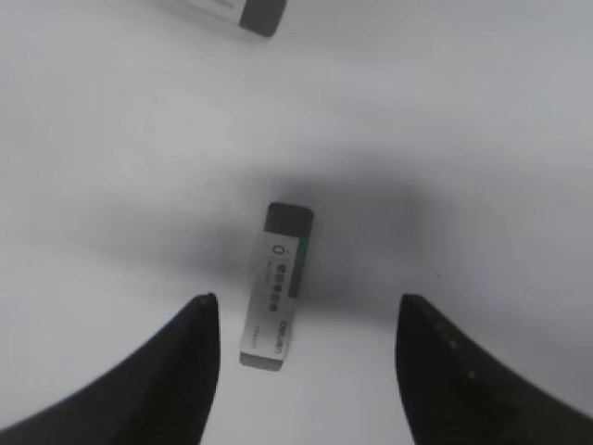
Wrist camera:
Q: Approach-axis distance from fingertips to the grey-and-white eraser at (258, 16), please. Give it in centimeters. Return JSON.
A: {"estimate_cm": 4.5}
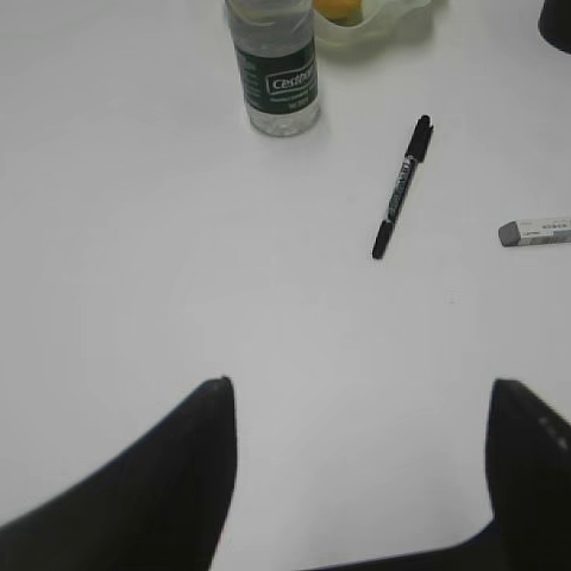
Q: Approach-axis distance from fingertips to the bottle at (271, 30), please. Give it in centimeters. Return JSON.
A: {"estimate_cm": 32.0}
